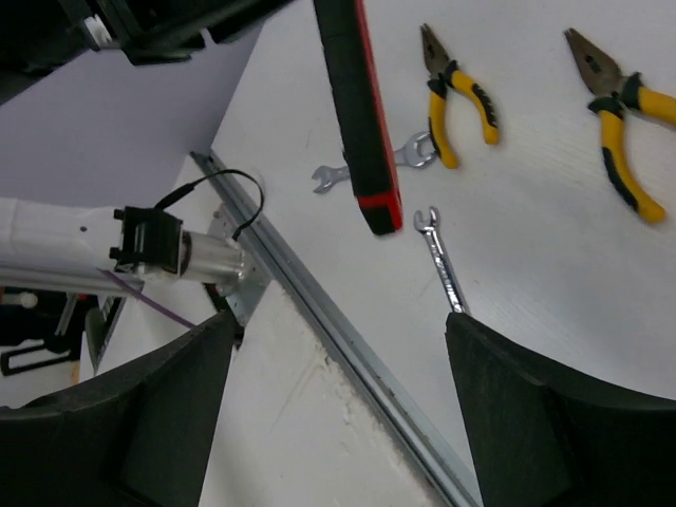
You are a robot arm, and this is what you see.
Prompt: Where along the depth axis is the point at (521,31), counting from the camera?
Response: Around 34.2 centimeters

Prompt: In this picture, how far from the camera is the point at (102,444)?
Response: Around 6.7 centimeters

Prompt: Determine the distance from the point at (106,194) to the point at (621,336).
Response: Around 78.6 centimeters

Prompt: farther from camera: the point at (621,336) or the point at (106,194)?
Response: The point at (106,194)

Prompt: Which is more close to camera, the point at (191,413) or the point at (327,201)?
Response: The point at (191,413)

